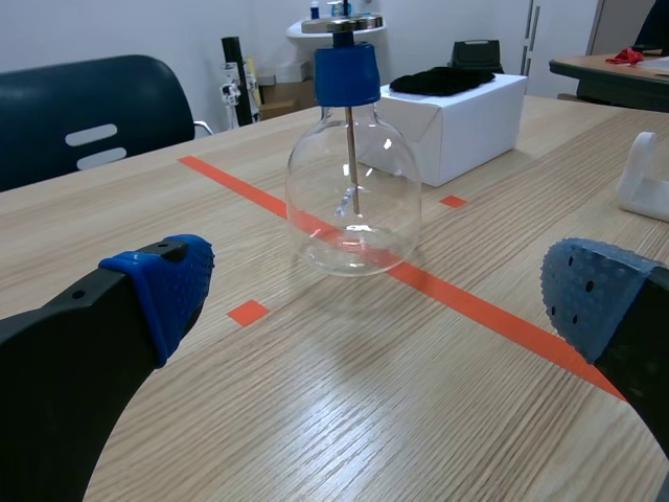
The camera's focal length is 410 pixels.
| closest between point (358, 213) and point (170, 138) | point (358, 213) |
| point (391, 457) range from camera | 17 cm |
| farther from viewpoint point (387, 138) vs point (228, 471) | point (387, 138) |
